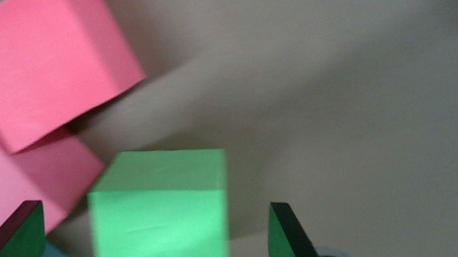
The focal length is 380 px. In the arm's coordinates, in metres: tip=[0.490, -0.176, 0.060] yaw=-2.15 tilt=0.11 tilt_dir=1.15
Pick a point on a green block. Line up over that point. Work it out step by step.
Green block: pixel (158, 204)
Where the gripper would land: (159, 215)
Offset right in the picture ≈ -0.001 m
Offset up in the picture ≈ 0.005 m
Picture right, in the arm's axes = (cos(yaw), sin(yaw)) = (cos(-2.15), sin(-2.15)) = (-0.547, -0.837)
Picture up, in the arm's axes = (-sin(yaw), cos(yaw)) = (0.837, -0.547)
Move = offset right × picture right + offset up × picture up = -0.001 × (-0.547, -0.837) + 0.005 × (0.837, -0.547) = (0.005, -0.002) m
New position = tip + move = (0.490, -0.176) + (0.005, -0.002) = (0.495, -0.178) m
Distance to move = √(0.005² + (-0.002)²) = 0.005 m
Lined up to begin with (within 0.02 m)? 0.005 < 0.02, so yes
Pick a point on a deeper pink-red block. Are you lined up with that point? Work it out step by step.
Deeper pink-red block: pixel (45, 55)
Where the gripper would land: (159, 215)
Offset right in the picture ≈ -0.048 m
Offset up in the picture ≈ 0.072 m
Picture right, in the arm's axes = (cos(yaw), sin(yaw)) = (cos(-2.15), sin(-2.15)) = (-0.547, -0.837)
Picture up, in the arm's axes = (-sin(yaw), cos(yaw)) = (0.837, -0.547)
Move = offset right × picture right + offset up × picture up = -0.048 × (-0.547, -0.837) + 0.072 × (0.837, -0.547) = (0.087, 0.001) m
New position = tip + move = (0.490, -0.176) + (0.087, 0.001) = (0.577, -0.175) m
Distance to move = √(0.087² + 0.001²) = 0.087 m
Lined up (within 0.02 m)? 0.087 ≥ 0.02, so no
